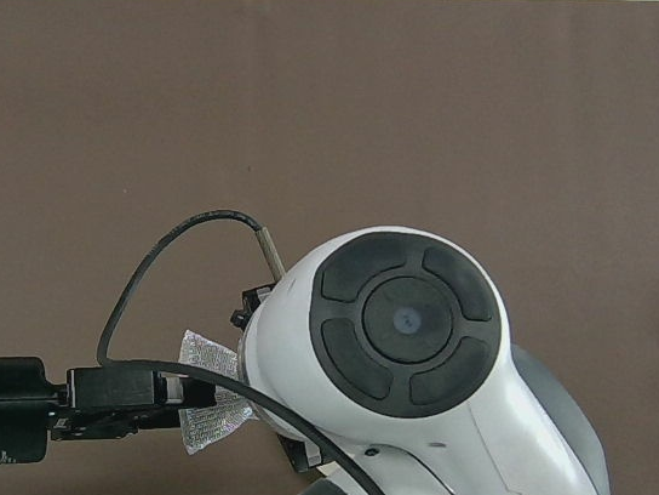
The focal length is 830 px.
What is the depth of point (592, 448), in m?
0.338
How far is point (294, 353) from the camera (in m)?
0.305
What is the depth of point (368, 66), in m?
0.890
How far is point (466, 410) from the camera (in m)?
0.293
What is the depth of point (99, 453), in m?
0.845
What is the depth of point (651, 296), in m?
0.867
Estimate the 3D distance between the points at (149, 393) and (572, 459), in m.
0.285
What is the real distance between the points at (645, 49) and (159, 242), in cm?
56.1
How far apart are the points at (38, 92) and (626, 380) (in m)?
0.685
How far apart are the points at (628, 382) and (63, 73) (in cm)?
67.4
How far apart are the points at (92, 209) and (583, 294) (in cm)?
52.3
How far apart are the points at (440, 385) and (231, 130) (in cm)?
64.8
